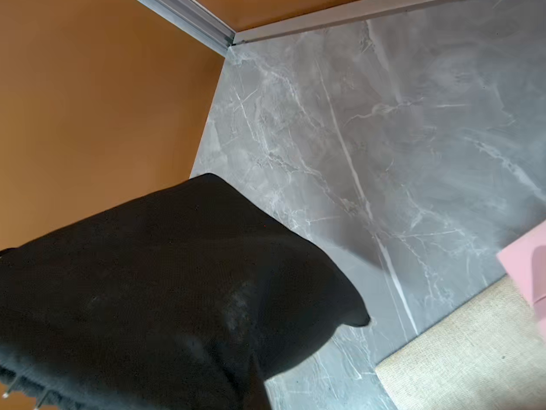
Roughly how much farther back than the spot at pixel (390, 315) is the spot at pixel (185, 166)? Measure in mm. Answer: Approximately 345 millimeters.
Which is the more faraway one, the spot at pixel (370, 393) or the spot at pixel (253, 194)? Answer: The spot at pixel (253, 194).
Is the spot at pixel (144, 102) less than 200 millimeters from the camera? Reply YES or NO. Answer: NO.
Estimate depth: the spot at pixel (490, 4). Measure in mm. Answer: Approximately 290 millimeters.
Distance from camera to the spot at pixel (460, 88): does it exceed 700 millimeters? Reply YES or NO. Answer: NO.
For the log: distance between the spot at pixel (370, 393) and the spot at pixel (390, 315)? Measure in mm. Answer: Approximately 72 millimeters.
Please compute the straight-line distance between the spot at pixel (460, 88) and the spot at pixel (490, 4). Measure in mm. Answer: Approximately 72 millimeters.
